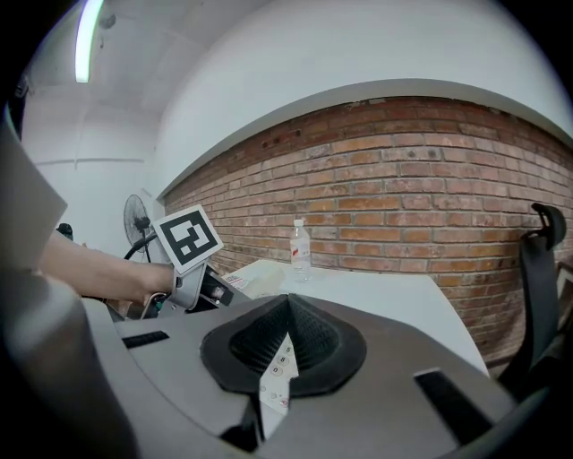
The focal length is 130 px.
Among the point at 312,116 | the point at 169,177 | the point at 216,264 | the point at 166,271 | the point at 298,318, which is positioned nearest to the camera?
the point at 298,318

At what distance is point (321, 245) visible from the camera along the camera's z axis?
22.63 inches

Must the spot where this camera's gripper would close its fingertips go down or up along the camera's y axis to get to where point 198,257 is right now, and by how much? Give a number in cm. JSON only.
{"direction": "up", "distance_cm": 2.1}

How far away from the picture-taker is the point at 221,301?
150 mm

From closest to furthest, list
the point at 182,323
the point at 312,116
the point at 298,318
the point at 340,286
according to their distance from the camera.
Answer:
the point at 182,323, the point at 298,318, the point at 340,286, the point at 312,116

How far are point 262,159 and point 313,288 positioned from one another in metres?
0.66

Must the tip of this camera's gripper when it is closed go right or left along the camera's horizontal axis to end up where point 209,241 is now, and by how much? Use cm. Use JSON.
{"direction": "left", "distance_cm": 8.7}

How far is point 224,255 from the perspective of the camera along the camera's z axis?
972 millimetres

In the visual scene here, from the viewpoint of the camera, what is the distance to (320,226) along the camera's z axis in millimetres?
569

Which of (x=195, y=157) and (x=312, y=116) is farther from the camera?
(x=195, y=157)

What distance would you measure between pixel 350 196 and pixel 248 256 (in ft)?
2.19

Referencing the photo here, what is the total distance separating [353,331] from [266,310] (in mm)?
54

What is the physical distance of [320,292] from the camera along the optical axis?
406 millimetres

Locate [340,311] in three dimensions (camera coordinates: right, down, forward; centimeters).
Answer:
(3.5, 5.5, 7.9)

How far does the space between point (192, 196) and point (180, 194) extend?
391mm

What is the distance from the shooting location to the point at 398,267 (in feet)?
1.39

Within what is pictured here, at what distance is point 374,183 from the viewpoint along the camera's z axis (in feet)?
1.43

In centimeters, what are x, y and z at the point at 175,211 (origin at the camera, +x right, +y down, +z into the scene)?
(-153.6, -24.0, 153.2)

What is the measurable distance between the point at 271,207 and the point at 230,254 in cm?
50.5

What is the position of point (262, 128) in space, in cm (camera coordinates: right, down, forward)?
(-12.2, -49.6, 57.7)

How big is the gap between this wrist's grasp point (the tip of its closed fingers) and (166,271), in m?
0.12

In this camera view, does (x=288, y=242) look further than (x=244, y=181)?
No

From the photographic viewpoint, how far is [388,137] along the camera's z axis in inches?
14.93

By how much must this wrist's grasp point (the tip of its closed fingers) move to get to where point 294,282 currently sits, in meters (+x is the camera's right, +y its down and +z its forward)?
(0.032, 0.148, 0.375)

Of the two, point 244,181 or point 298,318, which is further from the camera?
point 244,181

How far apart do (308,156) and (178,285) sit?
61.3 cm

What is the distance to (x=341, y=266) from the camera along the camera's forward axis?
0.54 metres
